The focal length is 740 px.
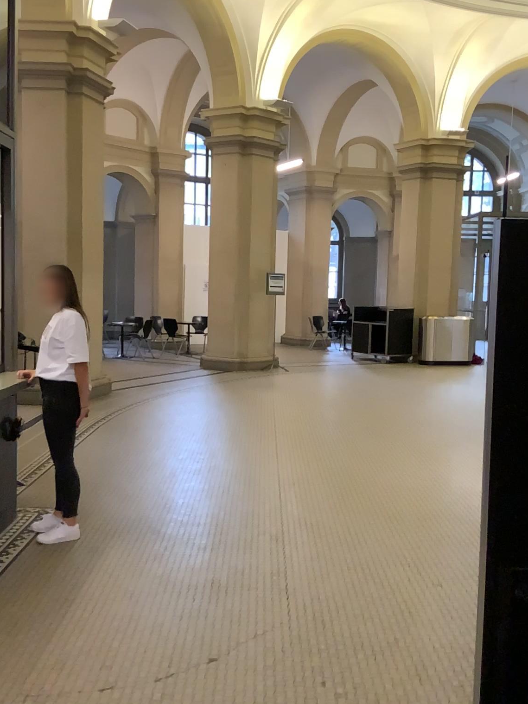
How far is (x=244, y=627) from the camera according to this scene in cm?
345

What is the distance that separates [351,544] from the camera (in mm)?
4513

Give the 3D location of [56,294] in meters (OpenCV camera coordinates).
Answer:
(-1.22, -0.34, 4.35)

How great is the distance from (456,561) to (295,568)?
3.11 feet

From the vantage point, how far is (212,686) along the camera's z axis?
2939mm

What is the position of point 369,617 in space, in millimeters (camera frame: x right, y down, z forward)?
(507, 1278, 3587)

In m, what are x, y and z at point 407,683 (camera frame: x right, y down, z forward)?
(0.58, 1.34, 3.01)

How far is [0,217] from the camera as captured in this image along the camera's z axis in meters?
4.59

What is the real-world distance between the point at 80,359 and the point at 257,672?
2.12 m

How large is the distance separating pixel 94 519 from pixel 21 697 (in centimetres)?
200

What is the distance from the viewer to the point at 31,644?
321 cm

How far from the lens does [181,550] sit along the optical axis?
4.34m

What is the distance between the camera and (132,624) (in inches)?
135

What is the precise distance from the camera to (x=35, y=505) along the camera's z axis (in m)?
4.84

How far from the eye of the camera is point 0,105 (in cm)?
445
